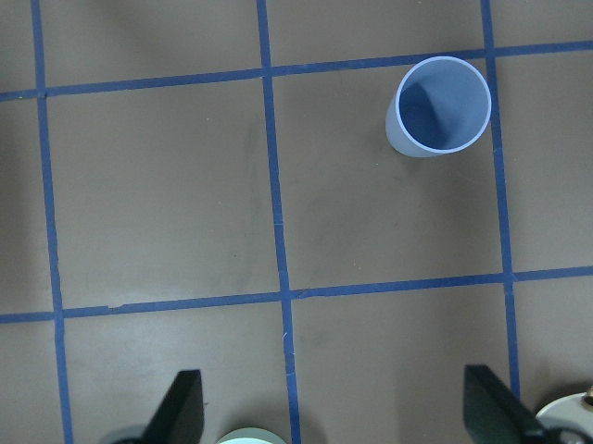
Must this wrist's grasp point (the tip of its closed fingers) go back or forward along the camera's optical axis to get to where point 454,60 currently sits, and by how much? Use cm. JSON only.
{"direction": "forward", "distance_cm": 19.0}

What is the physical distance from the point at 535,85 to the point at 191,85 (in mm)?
362

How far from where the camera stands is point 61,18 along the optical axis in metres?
0.457

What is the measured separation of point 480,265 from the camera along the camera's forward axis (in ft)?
1.494

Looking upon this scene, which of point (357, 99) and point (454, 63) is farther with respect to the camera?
point (357, 99)

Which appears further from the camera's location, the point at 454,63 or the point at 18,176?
the point at 18,176

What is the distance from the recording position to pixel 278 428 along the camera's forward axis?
46.1cm

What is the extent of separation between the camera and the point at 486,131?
454 mm

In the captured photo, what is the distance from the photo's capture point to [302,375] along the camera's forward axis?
460 mm

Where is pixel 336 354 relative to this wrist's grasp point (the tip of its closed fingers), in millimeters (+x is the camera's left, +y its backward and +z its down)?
(-29, -299, 84)

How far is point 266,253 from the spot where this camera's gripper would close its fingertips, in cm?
30.3

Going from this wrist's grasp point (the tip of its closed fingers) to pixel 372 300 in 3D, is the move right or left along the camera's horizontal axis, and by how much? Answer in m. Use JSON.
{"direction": "right", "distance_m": 0.067}

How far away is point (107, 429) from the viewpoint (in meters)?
0.463

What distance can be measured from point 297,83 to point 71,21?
0.250 meters

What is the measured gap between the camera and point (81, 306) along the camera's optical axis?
462 mm

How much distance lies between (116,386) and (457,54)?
50.7 cm

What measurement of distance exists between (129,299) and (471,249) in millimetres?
367

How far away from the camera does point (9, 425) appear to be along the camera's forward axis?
46.4cm

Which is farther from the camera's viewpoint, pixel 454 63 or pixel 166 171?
pixel 166 171

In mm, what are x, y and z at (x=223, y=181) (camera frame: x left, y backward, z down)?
(79, -457, -43)

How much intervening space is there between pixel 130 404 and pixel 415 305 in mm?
323

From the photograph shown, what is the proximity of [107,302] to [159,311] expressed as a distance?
0.189ft

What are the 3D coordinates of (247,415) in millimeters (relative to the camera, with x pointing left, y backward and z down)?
(54, -461, 208)

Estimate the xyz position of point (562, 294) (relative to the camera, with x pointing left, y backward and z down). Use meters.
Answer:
(-0.280, -0.454, 0.077)

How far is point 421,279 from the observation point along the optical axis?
45.6 cm
